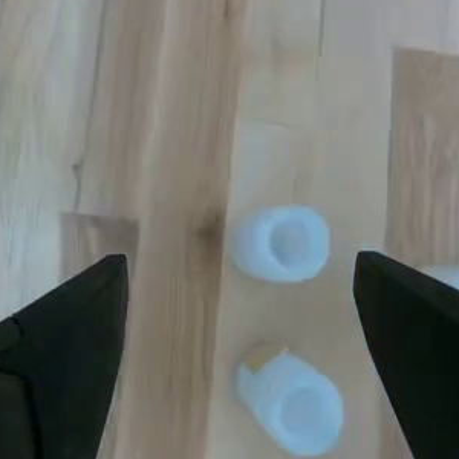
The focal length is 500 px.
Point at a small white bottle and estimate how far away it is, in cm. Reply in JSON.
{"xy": [288, 393], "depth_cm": 19.6}
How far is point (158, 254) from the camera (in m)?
0.25
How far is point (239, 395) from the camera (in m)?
0.24
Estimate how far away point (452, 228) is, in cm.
27.5
